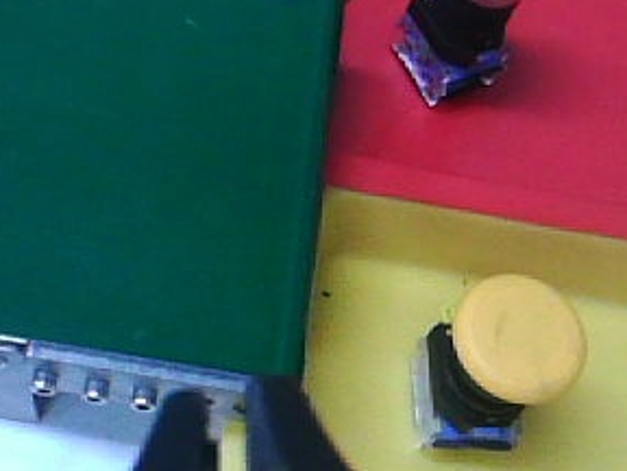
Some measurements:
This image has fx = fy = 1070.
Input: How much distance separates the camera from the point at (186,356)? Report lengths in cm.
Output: 30.0 centimeters
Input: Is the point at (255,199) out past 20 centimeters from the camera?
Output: Yes
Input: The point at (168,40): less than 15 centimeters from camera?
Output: No
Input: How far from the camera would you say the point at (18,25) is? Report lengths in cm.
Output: 33.7 centimeters
